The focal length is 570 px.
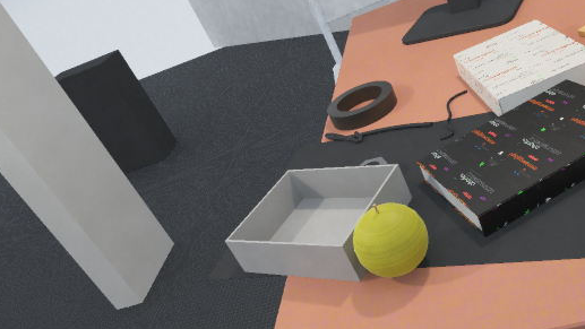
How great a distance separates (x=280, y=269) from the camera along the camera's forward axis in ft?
1.999

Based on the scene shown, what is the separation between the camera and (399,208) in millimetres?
509

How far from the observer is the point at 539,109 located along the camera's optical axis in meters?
0.608

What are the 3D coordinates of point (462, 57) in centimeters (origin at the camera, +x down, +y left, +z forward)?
(-15.8, -24.8, 80.4)

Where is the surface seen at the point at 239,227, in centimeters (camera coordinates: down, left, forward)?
(7.1, 5.8, 64.6)

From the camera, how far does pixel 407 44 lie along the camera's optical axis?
105.2 centimetres

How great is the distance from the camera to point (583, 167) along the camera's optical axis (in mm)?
509

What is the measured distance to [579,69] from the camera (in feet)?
2.093

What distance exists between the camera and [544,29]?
757 mm

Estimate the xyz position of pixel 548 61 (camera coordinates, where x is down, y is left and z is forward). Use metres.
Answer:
(-0.130, -0.320, 0.675)

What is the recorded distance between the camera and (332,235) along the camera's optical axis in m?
0.628

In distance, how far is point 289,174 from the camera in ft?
2.331
